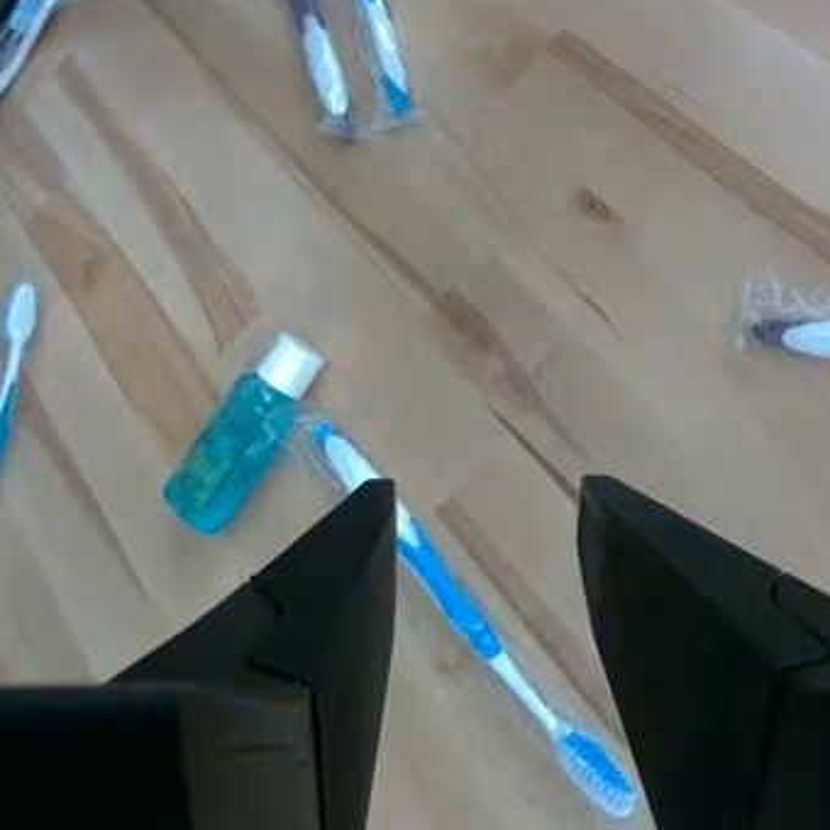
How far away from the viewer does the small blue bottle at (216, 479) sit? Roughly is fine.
0.34 m.

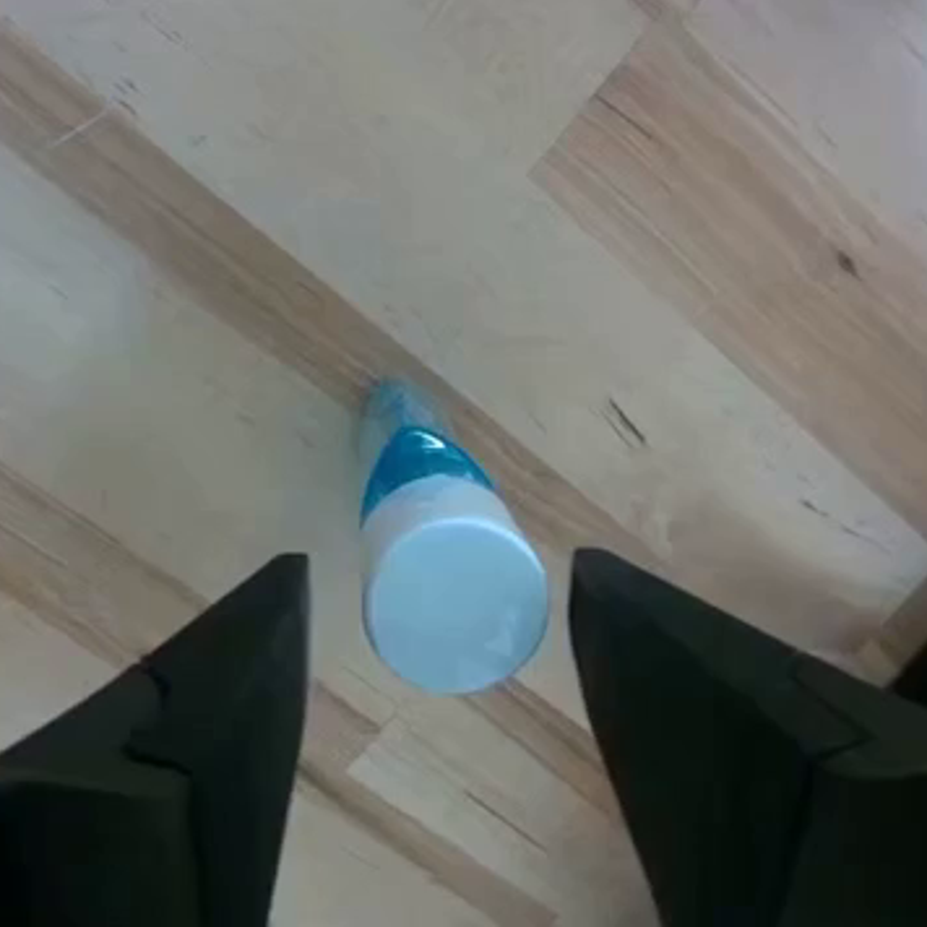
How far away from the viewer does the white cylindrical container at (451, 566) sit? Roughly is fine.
0.10 m.

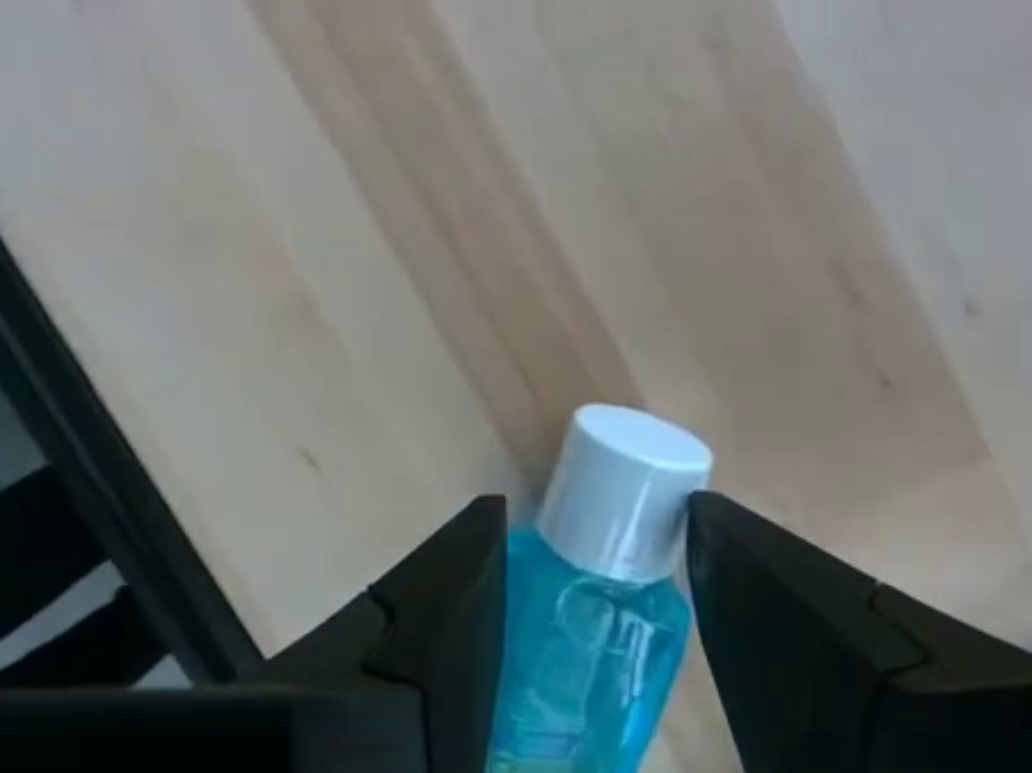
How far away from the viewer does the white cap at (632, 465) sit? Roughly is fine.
0.11 m.

